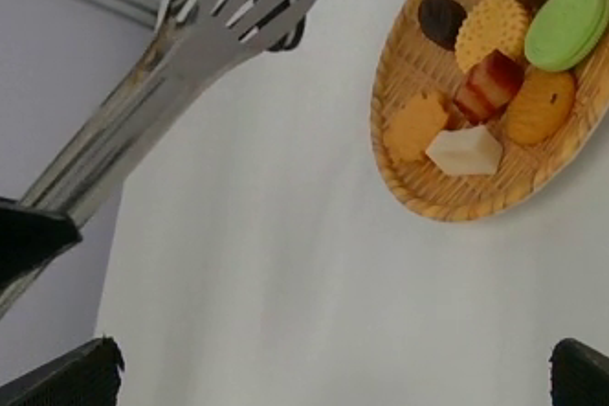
Operator: Seen in this image, does the gripper lie right or left of the pale yellow cracker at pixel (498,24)?
Robot: left
Operator: Is the tool center point of the end effector to the left of the green round? True or false?
Robot: True
